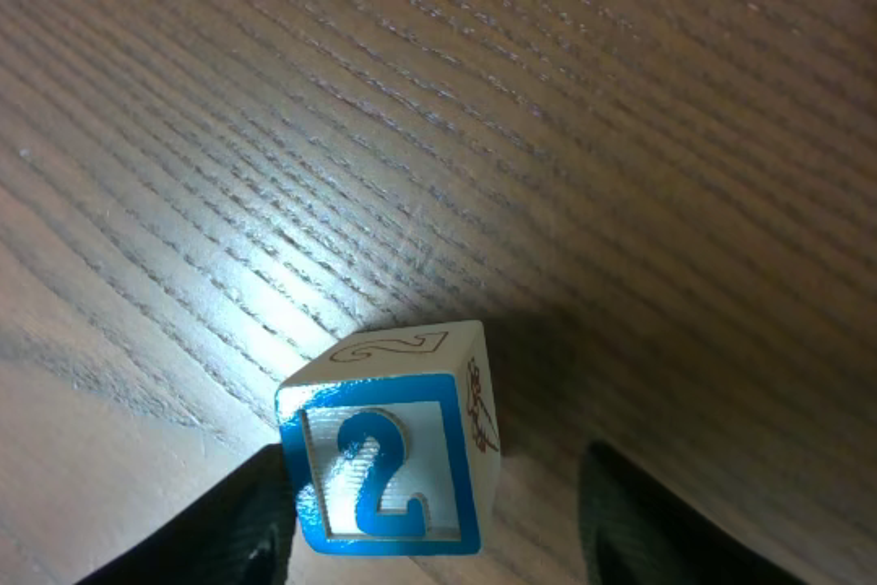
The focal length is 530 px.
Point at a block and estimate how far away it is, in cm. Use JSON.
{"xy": [387, 408], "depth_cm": 7.7}
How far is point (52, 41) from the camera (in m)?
0.11
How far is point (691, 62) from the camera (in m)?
0.09
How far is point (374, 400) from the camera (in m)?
0.08
